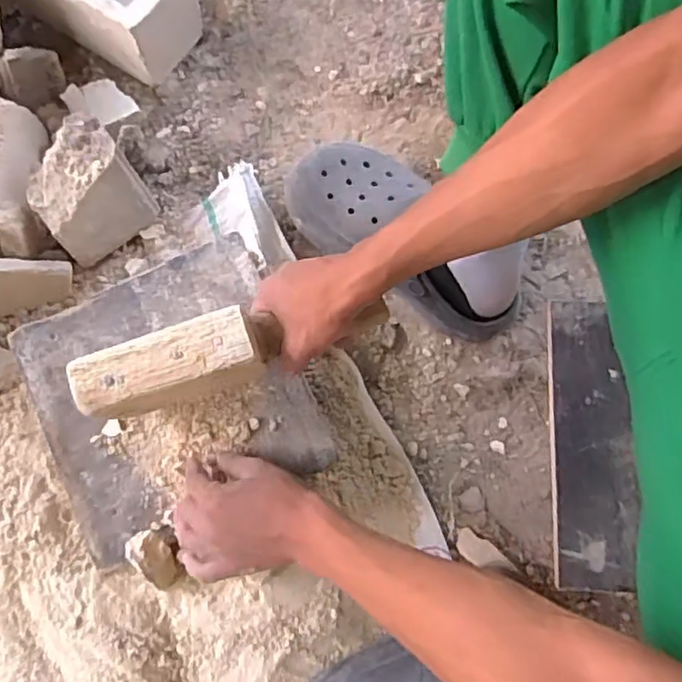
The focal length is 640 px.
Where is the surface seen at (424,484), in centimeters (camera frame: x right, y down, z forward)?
(8.5, 14.6, 65.5)

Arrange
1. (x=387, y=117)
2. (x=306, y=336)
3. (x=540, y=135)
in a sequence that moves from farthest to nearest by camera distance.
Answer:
(x=387, y=117) > (x=306, y=336) > (x=540, y=135)

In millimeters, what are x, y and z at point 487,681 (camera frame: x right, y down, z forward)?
(75, 175, 330)

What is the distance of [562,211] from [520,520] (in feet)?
1.187

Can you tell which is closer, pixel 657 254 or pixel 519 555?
pixel 657 254

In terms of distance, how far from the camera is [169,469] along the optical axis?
0.590 meters

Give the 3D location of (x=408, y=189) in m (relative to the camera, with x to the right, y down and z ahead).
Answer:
(0.068, -0.152, 0.642)

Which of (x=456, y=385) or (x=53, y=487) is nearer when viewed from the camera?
(x=53, y=487)

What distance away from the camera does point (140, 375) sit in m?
0.489

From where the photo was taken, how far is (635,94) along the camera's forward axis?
34.0cm

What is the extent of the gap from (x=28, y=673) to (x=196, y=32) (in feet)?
2.269

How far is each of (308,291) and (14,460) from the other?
0.345 metres

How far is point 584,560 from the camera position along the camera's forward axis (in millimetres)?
521

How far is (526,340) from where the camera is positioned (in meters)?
0.685

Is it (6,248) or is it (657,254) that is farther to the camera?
(6,248)

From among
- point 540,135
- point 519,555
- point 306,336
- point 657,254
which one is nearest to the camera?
point 540,135

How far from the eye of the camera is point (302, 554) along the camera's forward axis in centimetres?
47.9

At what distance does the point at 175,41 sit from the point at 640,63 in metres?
0.561

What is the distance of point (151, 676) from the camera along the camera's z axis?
55.5 centimetres

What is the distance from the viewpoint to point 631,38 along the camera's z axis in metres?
0.344

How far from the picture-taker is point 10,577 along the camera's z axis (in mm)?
598

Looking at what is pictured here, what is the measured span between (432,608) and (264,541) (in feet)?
0.517

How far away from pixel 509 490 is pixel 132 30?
615 mm
